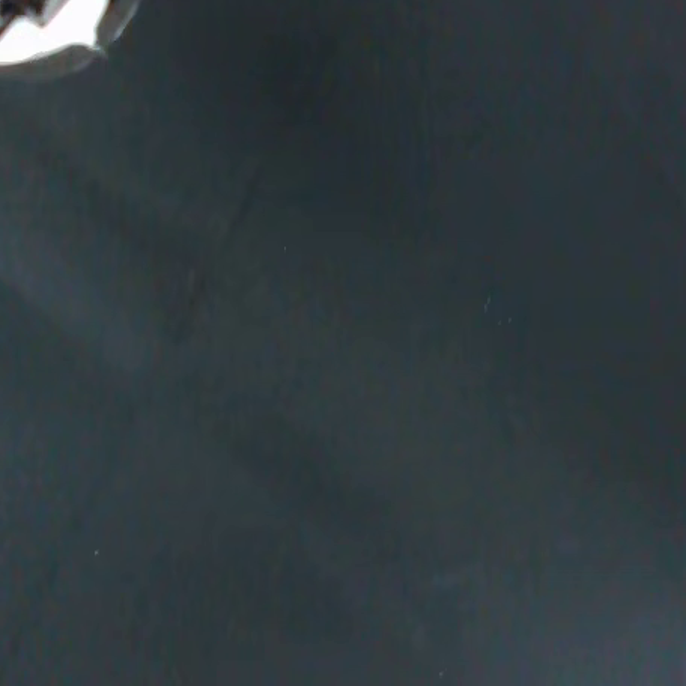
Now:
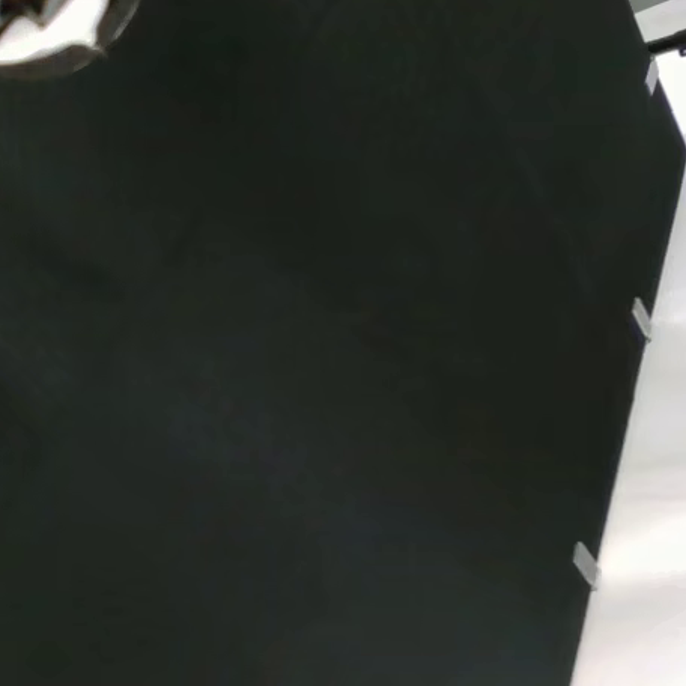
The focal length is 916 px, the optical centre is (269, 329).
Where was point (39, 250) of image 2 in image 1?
[107, 218]
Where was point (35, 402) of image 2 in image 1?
[121, 371]
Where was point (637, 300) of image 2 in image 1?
out of view
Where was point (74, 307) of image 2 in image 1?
[149, 272]
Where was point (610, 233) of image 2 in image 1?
out of view
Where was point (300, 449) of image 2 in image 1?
[397, 397]
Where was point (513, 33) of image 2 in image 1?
out of view
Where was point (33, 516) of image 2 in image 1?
[132, 484]
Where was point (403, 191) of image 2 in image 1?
[479, 120]
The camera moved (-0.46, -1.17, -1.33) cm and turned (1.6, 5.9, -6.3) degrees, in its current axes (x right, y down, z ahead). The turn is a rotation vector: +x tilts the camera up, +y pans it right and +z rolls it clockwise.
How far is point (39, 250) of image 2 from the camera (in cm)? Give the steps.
In image 1: (107, 218)
Lens distortion: small
Corrected for the turn = (107, 218) rotated by (-1.6, -5.9, 6.3) degrees = (21, 219)
Disparity in y = 219 − 250 = -31 px
Pixels from centre = 219 − 329 = -110 px
Depth = (focal length × move down − pixels from centre × move ahead) / disparity = (916 × (-1.17) − (-110) × (-1.33)) / (-31) = (-1071.72 − 146.3) / (-31) = -1218.02 / (-31) = 39.3 cm
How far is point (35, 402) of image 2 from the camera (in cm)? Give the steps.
In image 1: (121, 371)
Lens distortion: small
Corrected for the turn = (121, 371) rotated by (-1.6, -5.9, 6.3) degrees = (17, 376)
Disparity in y = 376 − 402 = -26 px
Pixels from centre = 376 − 329 = 47 px
Depth = (focal length × move down − pixels from centre × move ahead) / disparity = (916 × (-1.17) − 47 × (-1.33)) / (-26) = (-1071.72 − (-62.51)) / (-26) = -1009.21 / (-26) = 38.8 cm
